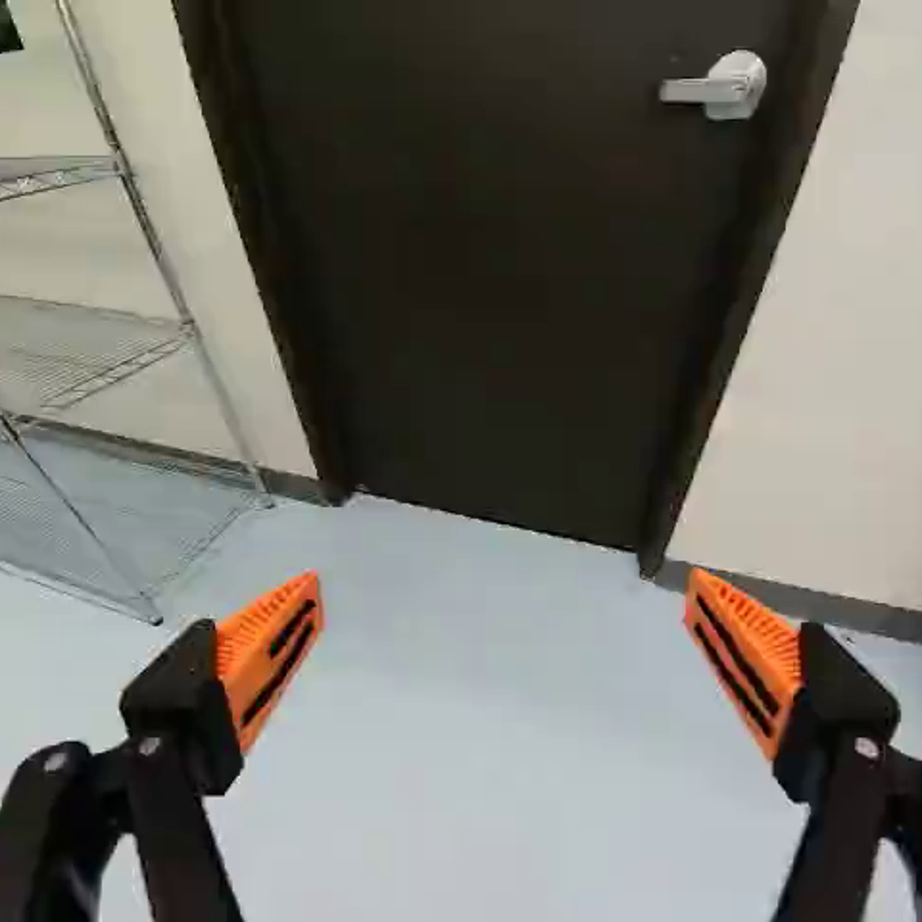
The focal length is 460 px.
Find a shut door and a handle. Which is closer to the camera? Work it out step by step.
Shut door: pixel (467, 289), depth ≈ 95.4 cm
Handle: pixel (709, 87), depth ≈ 63.3 cm
Comparison: 63.3 < 95.4
Closer: handle
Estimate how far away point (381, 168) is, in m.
0.87
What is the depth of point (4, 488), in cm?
138.2
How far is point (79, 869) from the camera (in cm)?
9.2
